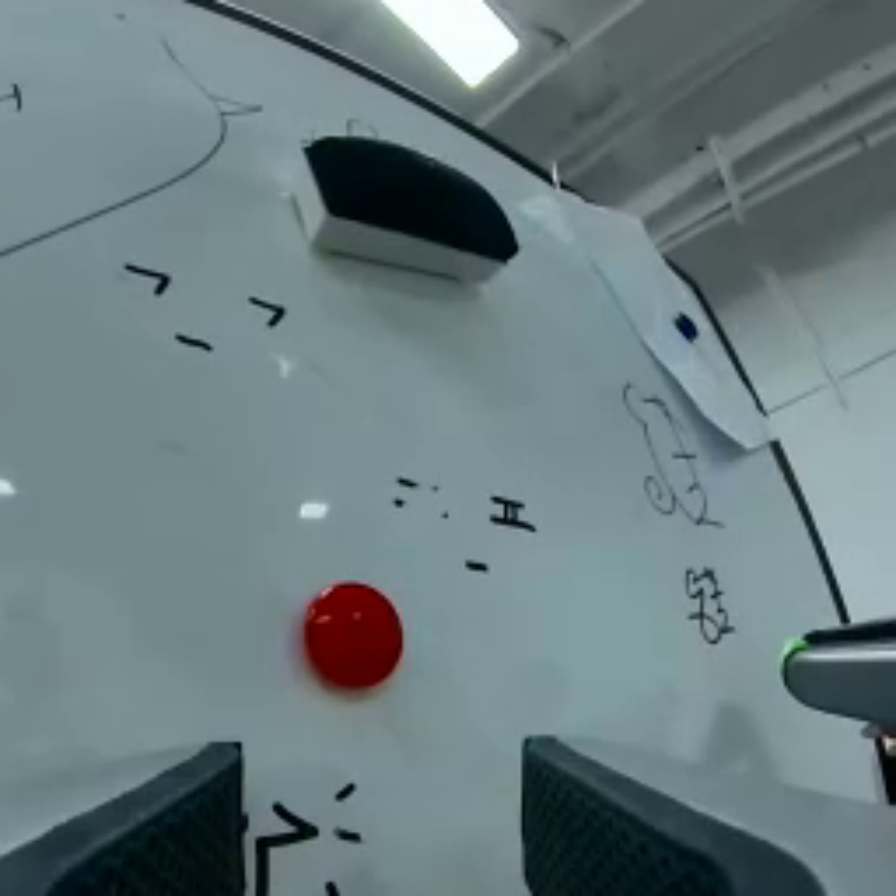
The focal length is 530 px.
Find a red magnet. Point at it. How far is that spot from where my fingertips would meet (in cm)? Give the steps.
Where the fingertips would meet: pixel (418, 730), depth ≈ 11.0 cm
Red magnet: pixel (355, 642), depth ≈ 14.2 cm
Ahead = object depth - fingertip depth = 14.2 - 11.0 = 3.2 cm
Right of the fingertips ≈ -1.5 cm
Down from the fingertips ≈ -1.1 cm
Total distance = √(ahead² + right² + down²) = √(3.2² + (-1.5)² + (-1.1)²) = 3.7 cm
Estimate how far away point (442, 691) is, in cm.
15.7
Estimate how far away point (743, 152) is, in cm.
141.1
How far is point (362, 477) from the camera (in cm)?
17.9
